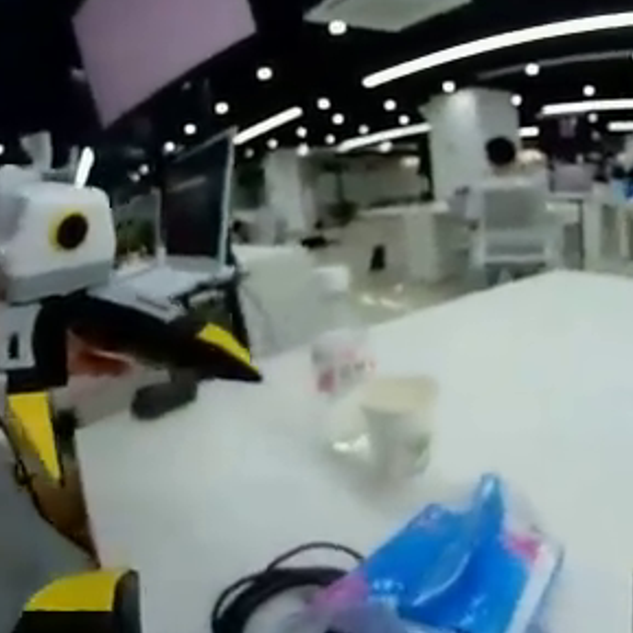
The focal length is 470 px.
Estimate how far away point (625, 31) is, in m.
3.246
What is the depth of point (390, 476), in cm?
39.3
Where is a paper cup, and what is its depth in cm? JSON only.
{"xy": [399, 404], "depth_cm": 37.1}
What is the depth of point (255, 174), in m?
4.762
